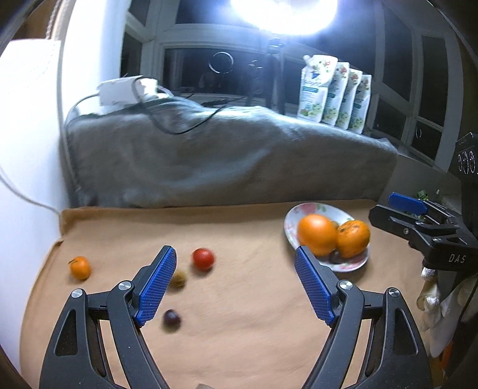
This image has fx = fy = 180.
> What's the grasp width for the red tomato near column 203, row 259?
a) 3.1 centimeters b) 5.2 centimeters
a) 3.1 centimeters
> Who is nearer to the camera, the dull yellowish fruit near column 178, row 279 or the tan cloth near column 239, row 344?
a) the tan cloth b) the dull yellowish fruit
a) the tan cloth
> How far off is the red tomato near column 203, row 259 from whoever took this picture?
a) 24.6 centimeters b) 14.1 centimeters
a) 24.6 centimeters
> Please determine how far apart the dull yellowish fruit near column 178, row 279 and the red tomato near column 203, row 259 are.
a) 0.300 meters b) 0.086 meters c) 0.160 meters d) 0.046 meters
d) 0.046 meters
